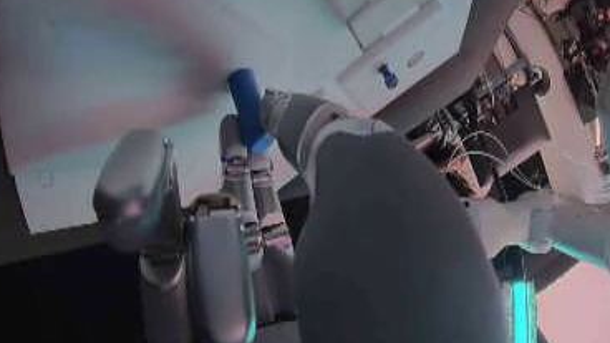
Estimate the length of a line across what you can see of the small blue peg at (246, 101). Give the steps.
Actual size ~ 4.3 cm
Opposite edges: (238, 70), (260, 151)
Size in pixels = sqrt((260 - 238)**2 + (151 - 70)**2) = 84 px
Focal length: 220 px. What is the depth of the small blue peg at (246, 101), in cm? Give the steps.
Distance = focal length * actual size / size in pixels = 220 * 4.3 / 84 = 11.3 cm
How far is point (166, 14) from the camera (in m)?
0.074
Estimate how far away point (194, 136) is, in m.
0.159
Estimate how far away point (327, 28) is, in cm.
13.9
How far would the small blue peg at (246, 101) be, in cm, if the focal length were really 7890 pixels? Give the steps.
Distance = focal length * actual size / size in pixels = 7890 * 4.3 / 84 = 403.9 cm
